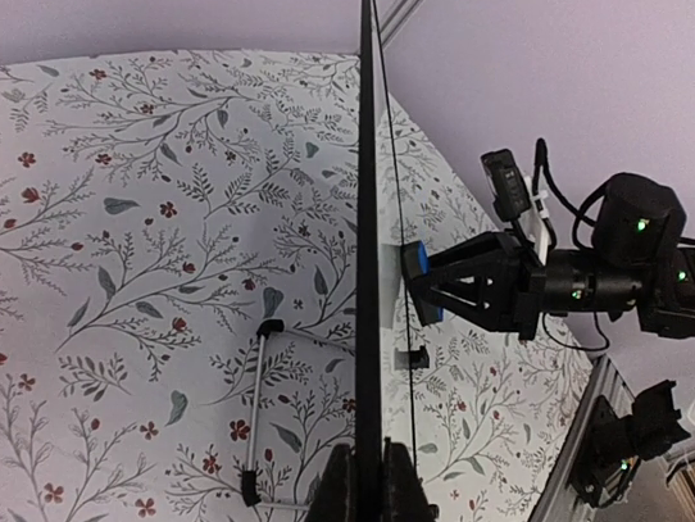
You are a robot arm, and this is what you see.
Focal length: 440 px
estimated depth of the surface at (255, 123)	494 mm.
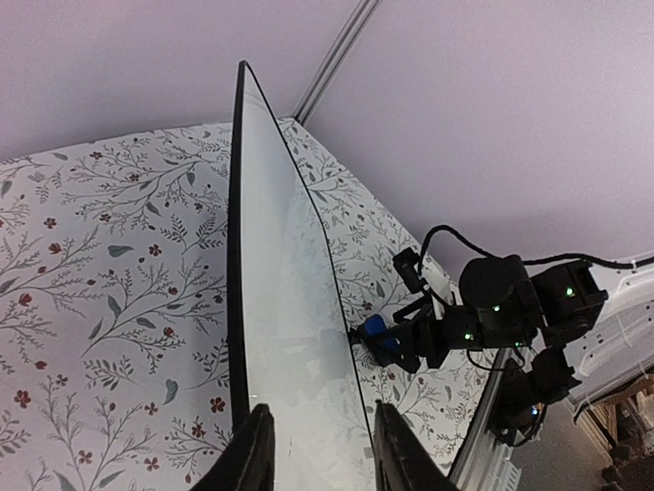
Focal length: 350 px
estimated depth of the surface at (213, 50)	509 mm.
